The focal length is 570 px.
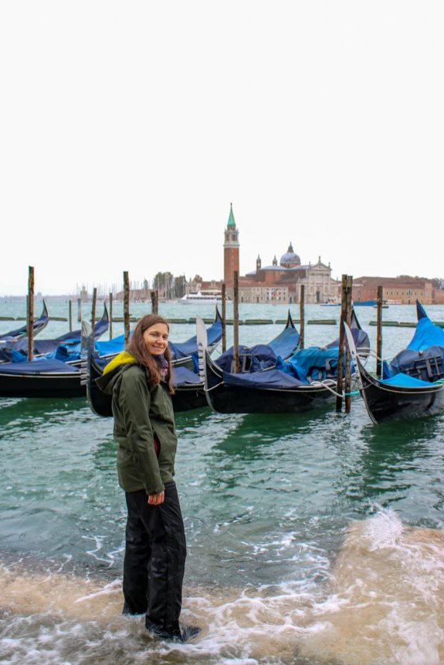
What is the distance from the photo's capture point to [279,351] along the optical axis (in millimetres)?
9901

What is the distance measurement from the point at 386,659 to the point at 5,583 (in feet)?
5.57

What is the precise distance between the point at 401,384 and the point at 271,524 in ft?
11.8

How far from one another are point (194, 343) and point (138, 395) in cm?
884

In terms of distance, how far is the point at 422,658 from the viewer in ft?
6.14

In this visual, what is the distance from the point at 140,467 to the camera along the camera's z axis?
179 cm

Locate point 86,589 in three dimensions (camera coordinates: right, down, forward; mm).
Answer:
(-603, 1148, 2540)

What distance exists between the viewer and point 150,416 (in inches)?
73.5

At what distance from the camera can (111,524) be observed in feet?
11.5

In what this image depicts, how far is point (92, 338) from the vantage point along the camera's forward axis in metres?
5.63

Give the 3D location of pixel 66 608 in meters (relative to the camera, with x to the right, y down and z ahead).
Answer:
(-0.64, 1.14, 2.34)

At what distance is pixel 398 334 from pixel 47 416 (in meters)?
22.4

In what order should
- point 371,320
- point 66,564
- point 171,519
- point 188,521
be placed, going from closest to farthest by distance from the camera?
point 171,519 → point 66,564 → point 188,521 → point 371,320

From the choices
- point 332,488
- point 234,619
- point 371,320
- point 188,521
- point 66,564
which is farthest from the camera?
point 371,320

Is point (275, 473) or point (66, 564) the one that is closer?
point (66, 564)

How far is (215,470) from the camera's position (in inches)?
192

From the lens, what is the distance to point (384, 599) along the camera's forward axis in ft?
7.59

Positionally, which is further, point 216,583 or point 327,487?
point 327,487

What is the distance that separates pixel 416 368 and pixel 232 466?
4.01 m

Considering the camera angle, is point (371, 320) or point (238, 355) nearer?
point (238, 355)

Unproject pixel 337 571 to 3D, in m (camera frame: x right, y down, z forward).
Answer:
(0.55, 1.13, 2.66)

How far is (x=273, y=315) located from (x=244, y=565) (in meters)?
52.0

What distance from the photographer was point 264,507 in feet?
12.5
